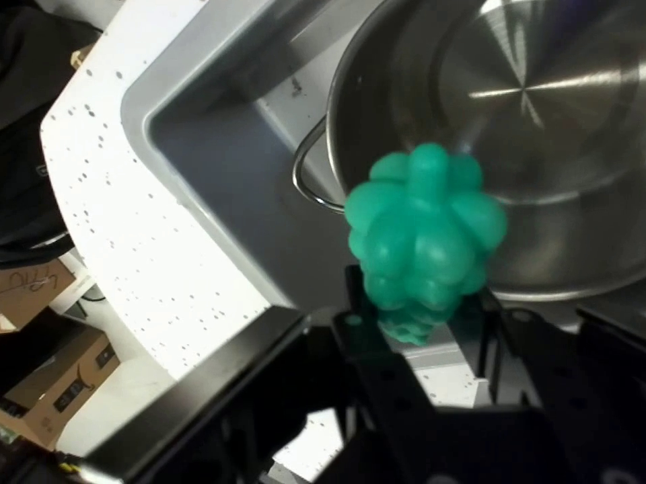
What distance separates the spot at (131, 232) from the camera in centimetres?

29.1 centimeters

What distance separates the spot at (99, 121) from the camera in centimetres?

24.1 centimeters

What distance separates the pot handle @ (298, 172) from the camera in centimetres?

27.7 centimeters

What distance separates the green toy @ (426, 236) from the camera in centimetres?

13.3 centimeters

What distance separates the spot at (605, 166) from the camera in centimetres?

18.7 centimeters

What distance separates the spot at (93, 137) from the camera in centimetres?

25.0 centimeters

Tell me which of the spot at (511, 368) and the spot at (60, 46) sits nearer to the lens.

the spot at (511, 368)

Range to the spot at (261, 177) in centimetres?

26.7 centimeters

